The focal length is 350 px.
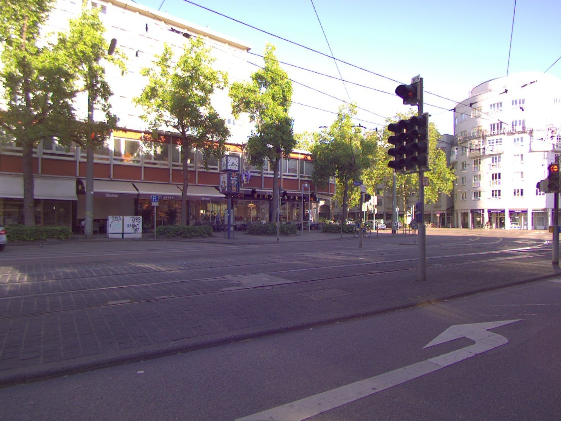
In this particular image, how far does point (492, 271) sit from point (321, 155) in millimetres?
24793

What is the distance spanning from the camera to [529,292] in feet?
22.6

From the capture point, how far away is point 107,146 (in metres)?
25.5

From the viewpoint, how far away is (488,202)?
6137cm

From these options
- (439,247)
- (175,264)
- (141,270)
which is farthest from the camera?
(439,247)

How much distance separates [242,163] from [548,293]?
27097 millimetres

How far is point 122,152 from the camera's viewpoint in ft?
103

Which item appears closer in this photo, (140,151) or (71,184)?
(71,184)

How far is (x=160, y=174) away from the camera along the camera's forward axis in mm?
27730

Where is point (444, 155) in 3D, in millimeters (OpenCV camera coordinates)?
(34840, -11179, 75272)

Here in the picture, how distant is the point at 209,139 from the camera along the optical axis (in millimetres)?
27124

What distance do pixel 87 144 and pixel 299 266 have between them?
16.3m

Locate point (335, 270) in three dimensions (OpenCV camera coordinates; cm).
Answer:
(137, 145, 871)

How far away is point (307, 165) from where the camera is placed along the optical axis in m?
37.2

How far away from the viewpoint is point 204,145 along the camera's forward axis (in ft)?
98.9

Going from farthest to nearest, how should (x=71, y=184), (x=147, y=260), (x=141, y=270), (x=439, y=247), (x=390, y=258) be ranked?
(x=71, y=184)
(x=439, y=247)
(x=390, y=258)
(x=147, y=260)
(x=141, y=270)

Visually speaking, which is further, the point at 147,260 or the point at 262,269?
the point at 147,260

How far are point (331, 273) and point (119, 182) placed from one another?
2209cm

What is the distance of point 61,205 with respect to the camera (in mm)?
25378

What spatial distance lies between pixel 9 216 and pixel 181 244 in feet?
48.4

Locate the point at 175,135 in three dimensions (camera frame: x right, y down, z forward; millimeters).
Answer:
(-8764, -5990, 28474)

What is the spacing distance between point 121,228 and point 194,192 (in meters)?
6.64
